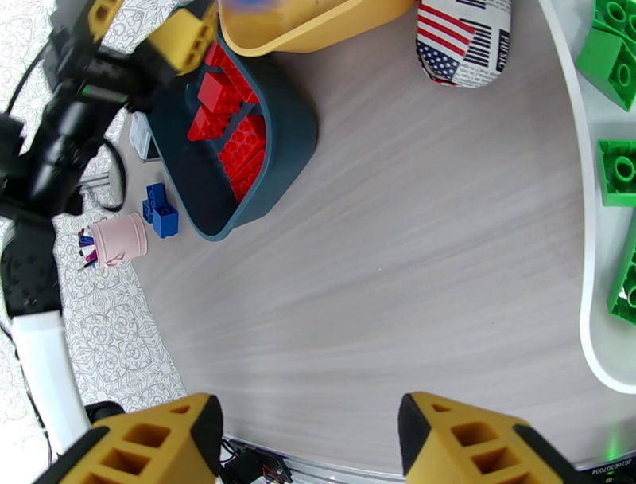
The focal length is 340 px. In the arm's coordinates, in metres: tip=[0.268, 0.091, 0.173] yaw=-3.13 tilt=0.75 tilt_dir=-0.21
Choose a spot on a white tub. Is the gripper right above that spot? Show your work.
White tub: at (588, 238)
Going straight down, the gripper lands at: (482, 260)
Gap right in the image: about 0.065 m
Gap up in the image: about 0.043 m
Image right, in the arm's axes = (cos(yaw), sin(yaw)) = (cos(-3.13), sin(-3.13)) = (-1.000, -0.012)
Image up, in the arm's axes = (-sin(yaw), cos(yaw)) = (0.012, -1.000)
Move = gap right * image right + gap up * image up = 0.065 * (-1.000, -0.012) + 0.043 * (0.012, -1.000) = (-0.064, -0.044) m
New position = tip + move = (0.268, 0.091) + (-0.064, -0.044) = (0.204, 0.047) m
Distance to move = sqrt((-0.064)^2 + (-0.044)^2) = 0.078 m
Lined up (within 0.02 m)? 0.078 >= 0.02, so no
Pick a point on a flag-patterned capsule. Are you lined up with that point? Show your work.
Flag-patterned capsule: at (464, 40)
Going straight down, the gripper lands at: (482, 260)
Gap right in the image: about -0.009 m
Gap up in the image: about 0.136 m
Image right, in the arm's axes = (cos(yaw), sin(yaw)) = (cos(-3.13), sin(-3.13)) = (-1.000, -0.012)
Image up, in the arm's axes = (-sin(yaw), cos(yaw)) = (0.012, -1.000)
Move = gap right * image right + gap up * image up = -0.009 * (-1.000, -0.012) + 0.136 * (0.012, -1.000) = (0.011, -0.136) m
New position = tip + move = (0.268, 0.091) + (0.011, -0.136) = (0.279, -0.045) m
Distance to move = sqrt(0.011^2 + (-0.136)^2) = 0.136 m
Lined up (within 0.02 m)? 0.136 >= 0.02, so no
